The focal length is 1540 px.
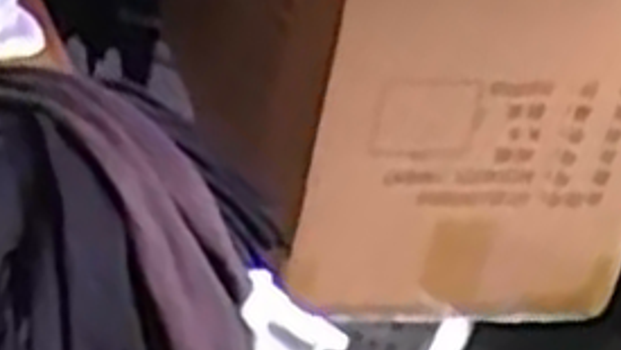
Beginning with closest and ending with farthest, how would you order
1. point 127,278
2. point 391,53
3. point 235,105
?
point 127,278
point 391,53
point 235,105

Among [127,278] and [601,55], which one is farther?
[601,55]

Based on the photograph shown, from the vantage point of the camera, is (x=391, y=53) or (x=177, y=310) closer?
(x=177, y=310)

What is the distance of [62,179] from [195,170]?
7.6 centimetres

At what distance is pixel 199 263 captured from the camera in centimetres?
75.0

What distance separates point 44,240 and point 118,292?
45 mm

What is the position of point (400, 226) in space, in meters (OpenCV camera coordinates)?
(0.062, 0.035, 1.068)

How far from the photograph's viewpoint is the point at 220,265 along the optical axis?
2.516ft

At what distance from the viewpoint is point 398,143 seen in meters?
1.007

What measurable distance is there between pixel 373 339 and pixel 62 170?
0.796 meters

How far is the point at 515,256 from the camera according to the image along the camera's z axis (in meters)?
1.096

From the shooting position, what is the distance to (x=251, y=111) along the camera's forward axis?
1.224m

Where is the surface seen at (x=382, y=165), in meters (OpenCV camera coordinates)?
(0.047, -0.006, 1.018)

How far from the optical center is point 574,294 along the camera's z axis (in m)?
1.134

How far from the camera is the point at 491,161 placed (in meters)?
1.039

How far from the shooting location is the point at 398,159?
3.347 feet

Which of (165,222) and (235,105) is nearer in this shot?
(165,222)

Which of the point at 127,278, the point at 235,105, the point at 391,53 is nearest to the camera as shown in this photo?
the point at 127,278

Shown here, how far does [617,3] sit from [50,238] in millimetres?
429

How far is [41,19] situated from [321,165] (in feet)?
0.738

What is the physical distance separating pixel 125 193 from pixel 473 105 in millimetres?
321

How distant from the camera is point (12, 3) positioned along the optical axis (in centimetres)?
103.2

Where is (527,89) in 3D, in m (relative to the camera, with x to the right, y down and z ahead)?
(0.139, -0.055, 0.998)
